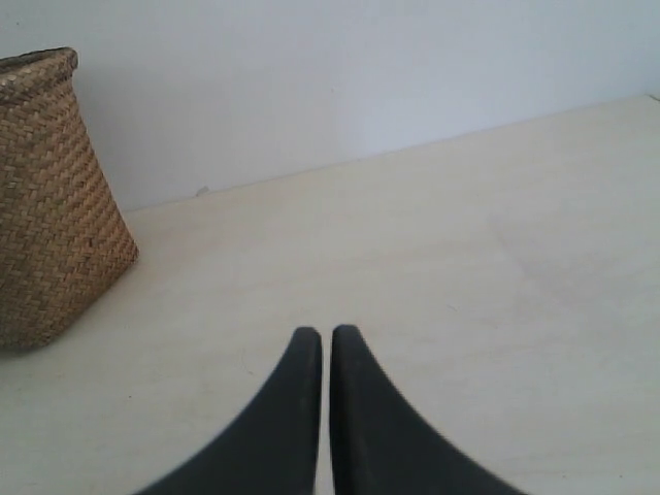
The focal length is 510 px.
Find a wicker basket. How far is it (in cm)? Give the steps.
Position in the image: (67, 244)
Endpoints: (69, 48), (69, 325)
Size in pixels = 325 − 48 = 277 px
True size ≈ 27.5 cm
Depth = focal length × true size ÷ size in pixels = 510 × 27.5 ÷ 277 = 50.6 cm
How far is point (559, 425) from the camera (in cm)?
29.9
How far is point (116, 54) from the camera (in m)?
0.62
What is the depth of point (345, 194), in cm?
62.8
